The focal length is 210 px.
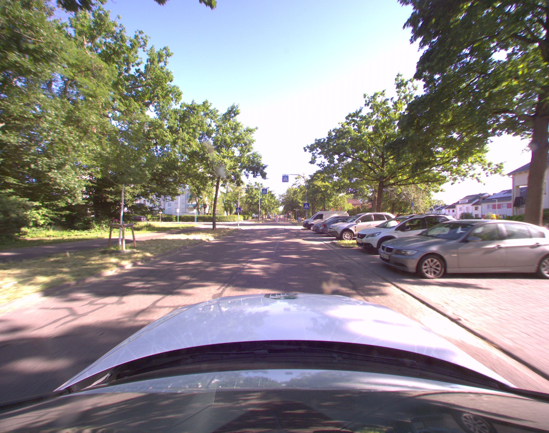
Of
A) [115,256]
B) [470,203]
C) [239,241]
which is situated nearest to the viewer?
[115,256]

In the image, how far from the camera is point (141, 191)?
16.7 metres

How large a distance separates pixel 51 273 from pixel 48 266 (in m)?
0.65

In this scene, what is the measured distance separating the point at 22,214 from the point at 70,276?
10326 millimetres

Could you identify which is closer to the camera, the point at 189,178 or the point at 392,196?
the point at 189,178

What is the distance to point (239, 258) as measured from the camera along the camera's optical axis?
719 cm

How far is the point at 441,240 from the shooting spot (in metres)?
5.14

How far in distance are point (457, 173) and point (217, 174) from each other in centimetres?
2010

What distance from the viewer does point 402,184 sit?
1824 centimetres

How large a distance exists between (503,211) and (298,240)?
214ft

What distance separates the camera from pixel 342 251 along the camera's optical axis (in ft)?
28.6

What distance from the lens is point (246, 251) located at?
28.7 feet

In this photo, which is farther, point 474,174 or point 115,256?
point 474,174

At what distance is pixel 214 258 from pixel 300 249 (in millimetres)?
3782

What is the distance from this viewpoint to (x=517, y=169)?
26108 millimetres

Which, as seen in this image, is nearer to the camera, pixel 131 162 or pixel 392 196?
pixel 131 162

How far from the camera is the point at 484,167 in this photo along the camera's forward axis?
54.0 ft

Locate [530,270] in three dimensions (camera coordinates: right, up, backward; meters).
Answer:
(6.29, -1.38, -5.13)

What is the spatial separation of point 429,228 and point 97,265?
9.85 meters

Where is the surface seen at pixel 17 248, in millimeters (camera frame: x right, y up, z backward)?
(-10657, -1346, -8406)

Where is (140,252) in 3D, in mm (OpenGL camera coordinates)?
(-5286, -1400, -7859)

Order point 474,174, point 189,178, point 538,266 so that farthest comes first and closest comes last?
1. point 189,178
2. point 474,174
3. point 538,266

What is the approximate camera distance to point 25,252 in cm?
760
